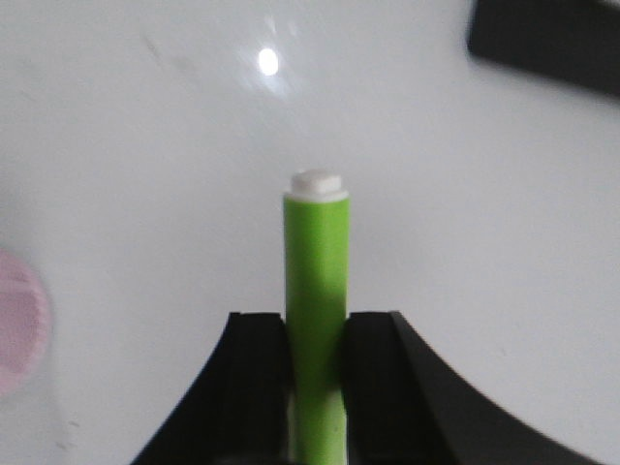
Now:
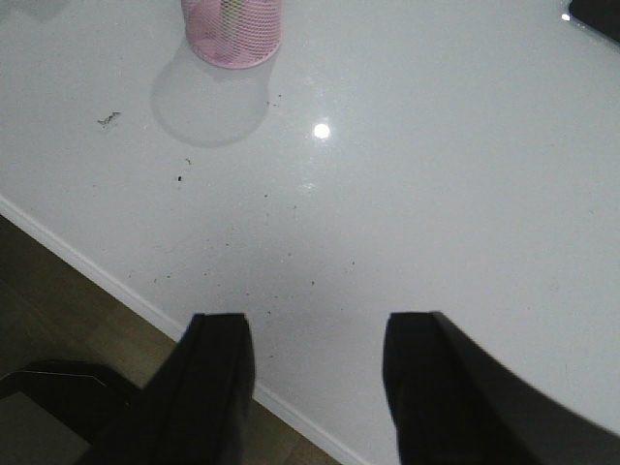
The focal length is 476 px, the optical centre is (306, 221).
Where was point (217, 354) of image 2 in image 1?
on the gripper
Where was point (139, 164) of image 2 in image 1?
out of view
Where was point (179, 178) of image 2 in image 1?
out of view
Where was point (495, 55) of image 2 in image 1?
[379, 201]
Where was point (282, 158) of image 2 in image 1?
out of view
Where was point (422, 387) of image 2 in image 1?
on the gripper
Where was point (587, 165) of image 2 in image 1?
[566, 357]
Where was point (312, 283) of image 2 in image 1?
out of view
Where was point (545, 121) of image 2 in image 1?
[484, 298]
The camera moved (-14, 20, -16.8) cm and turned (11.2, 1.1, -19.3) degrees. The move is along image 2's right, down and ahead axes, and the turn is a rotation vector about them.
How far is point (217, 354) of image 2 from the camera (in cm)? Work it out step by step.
Same point in image 1: it moves with the camera, so can't triangulate
Depth by eye ≈ 9.4 cm
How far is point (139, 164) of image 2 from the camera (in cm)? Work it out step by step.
Same point in image 1: out of view, so can't triangulate
Depth by eye ≈ 36.2 cm
